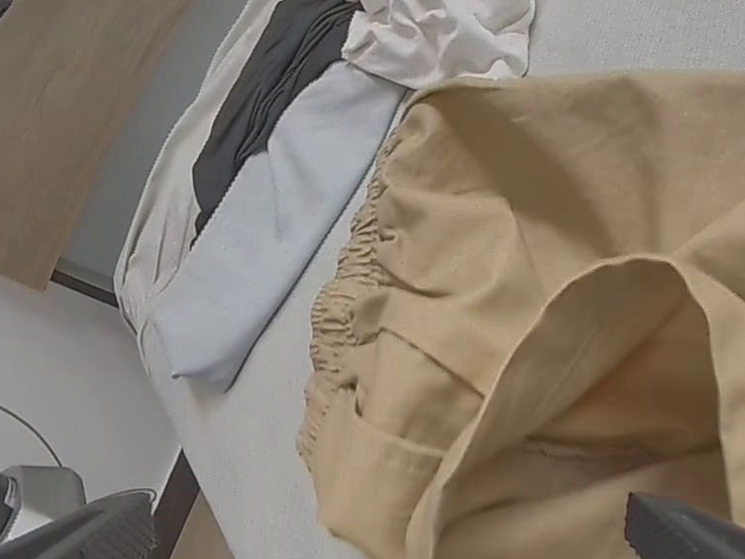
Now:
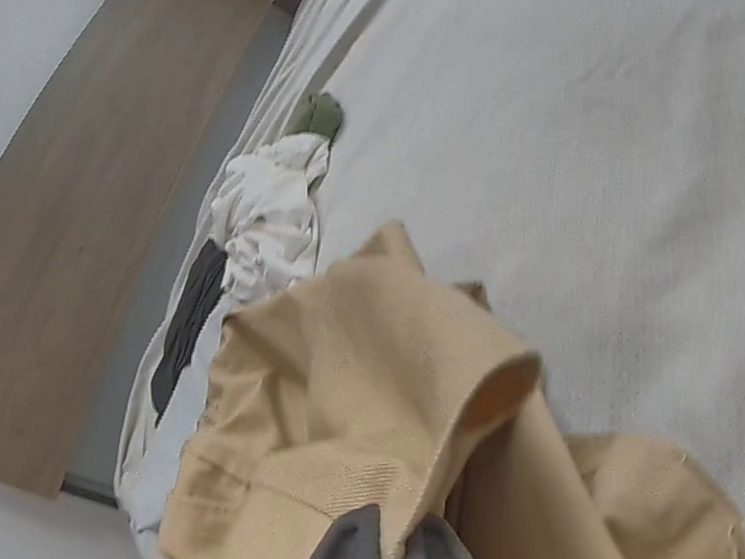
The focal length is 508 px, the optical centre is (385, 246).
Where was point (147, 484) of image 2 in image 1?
[191, 309]
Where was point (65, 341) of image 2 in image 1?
[75, 100]
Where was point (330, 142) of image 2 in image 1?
out of view
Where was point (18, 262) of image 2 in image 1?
out of view
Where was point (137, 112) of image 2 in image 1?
out of view
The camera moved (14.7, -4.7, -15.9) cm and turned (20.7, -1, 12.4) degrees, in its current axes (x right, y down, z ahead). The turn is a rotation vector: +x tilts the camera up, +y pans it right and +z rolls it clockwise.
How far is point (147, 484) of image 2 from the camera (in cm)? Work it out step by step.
Same point in image 1: (191, 309)
Lens distortion: too large to triangulate
Estimated depth ≈ 53.9 cm
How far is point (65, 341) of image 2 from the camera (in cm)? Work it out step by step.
Same point in image 1: (75, 100)
Lens distortion: too large to triangulate
Estimated depth ≈ 94.7 cm
